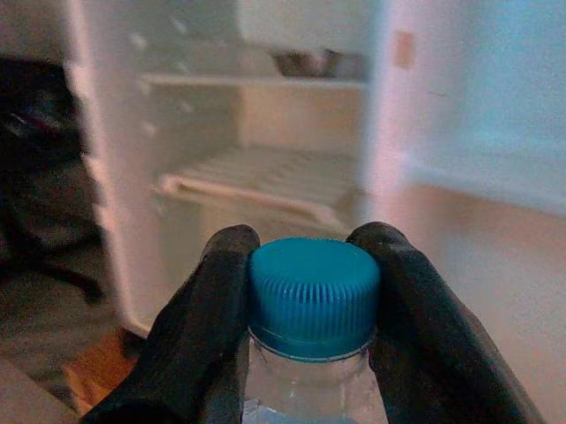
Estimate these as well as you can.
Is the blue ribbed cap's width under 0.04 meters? Yes.
